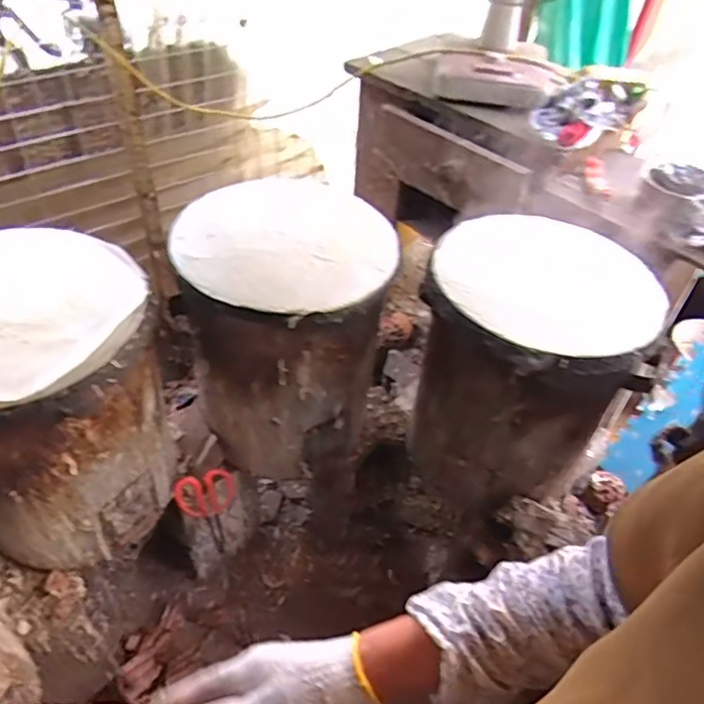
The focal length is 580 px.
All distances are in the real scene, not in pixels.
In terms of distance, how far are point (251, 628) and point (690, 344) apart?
4.811 feet

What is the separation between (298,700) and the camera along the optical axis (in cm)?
41.3

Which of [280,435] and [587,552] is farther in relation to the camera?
[280,435]

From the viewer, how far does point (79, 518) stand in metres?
0.929

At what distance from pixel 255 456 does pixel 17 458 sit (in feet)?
1.535

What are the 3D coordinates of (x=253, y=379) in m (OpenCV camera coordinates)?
(-0.165, 0.047, 0.968)

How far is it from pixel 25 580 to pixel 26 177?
2.939 ft

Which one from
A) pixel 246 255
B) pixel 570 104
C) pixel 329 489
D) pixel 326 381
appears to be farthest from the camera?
pixel 329 489

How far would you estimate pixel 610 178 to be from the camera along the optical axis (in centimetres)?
131.6

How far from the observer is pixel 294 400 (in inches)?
40.15

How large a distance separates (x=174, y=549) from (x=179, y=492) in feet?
1.162

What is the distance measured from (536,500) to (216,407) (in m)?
0.643

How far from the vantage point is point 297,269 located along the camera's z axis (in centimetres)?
90.6

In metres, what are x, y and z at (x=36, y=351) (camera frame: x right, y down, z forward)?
(-0.407, -0.001, 0.745)

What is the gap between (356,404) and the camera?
116.1 centimetres

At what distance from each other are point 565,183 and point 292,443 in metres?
0.787

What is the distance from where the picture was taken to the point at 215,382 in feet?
3.338

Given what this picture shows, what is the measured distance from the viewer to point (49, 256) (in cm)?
87.9

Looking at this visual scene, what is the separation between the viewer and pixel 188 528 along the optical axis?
1.233m

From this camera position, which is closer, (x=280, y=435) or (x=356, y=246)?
(x=356, y=246)

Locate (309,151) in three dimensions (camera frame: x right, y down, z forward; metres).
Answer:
(-0.136, -0.634, 1.828)

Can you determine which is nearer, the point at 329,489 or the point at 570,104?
the point at 570,104

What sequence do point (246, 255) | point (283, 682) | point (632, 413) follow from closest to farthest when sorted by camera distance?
point (283, 682), point (246, 255), point (632, 413)
